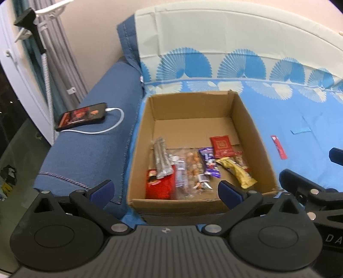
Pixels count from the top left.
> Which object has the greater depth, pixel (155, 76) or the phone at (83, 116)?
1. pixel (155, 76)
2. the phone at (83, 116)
1. pixel (155, 76)
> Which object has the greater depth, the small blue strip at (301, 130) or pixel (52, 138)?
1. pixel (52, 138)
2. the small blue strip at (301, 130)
1. pixel (52, 138)
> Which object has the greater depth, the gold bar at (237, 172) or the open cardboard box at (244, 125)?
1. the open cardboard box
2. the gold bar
1. the open cardboard box
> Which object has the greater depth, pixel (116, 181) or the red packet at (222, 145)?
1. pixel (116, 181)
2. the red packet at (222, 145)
2. the red packet at (222, 145)
